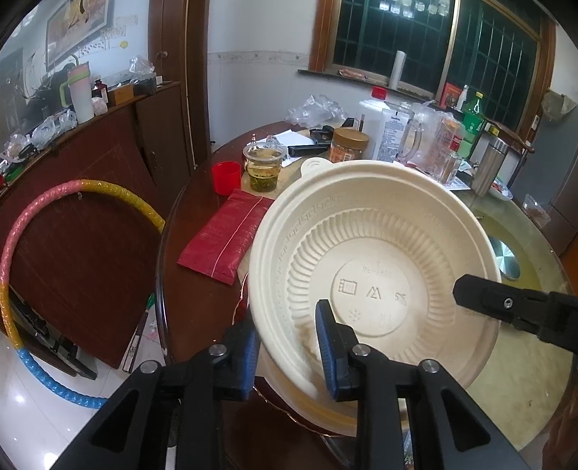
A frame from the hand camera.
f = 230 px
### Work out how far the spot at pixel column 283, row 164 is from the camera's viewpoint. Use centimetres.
49.5

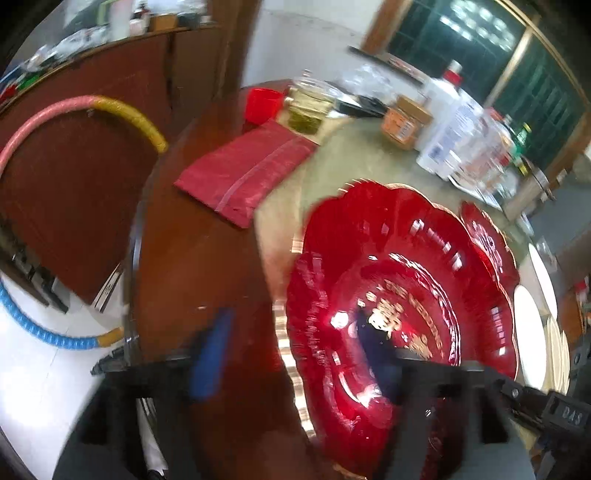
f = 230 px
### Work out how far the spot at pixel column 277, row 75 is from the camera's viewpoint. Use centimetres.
130.0

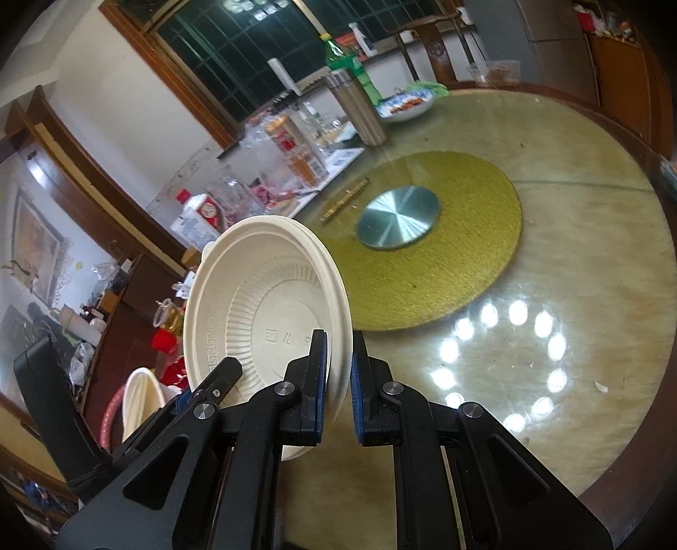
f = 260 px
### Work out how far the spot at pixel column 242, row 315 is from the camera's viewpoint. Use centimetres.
19.1

